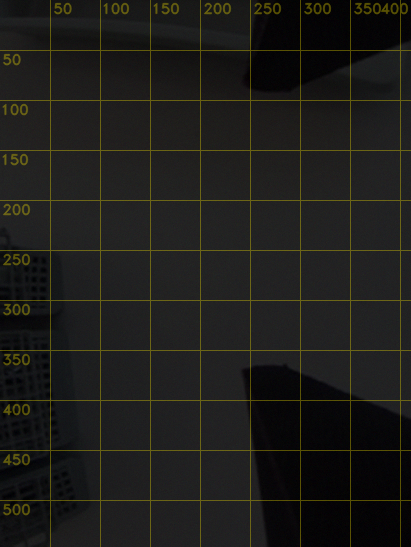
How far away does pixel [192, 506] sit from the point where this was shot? 10.9 inches
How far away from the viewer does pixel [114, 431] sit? 12.1 inches
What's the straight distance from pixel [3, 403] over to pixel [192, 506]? 5.6 inches
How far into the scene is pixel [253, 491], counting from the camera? 10.2 inches
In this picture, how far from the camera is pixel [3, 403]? 10.2 inches
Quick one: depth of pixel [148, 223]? 11.8 inches
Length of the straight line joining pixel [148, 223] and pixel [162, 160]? 1.7 inches
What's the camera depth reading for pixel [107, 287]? 12.3 inches
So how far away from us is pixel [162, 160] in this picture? 11.6 inches
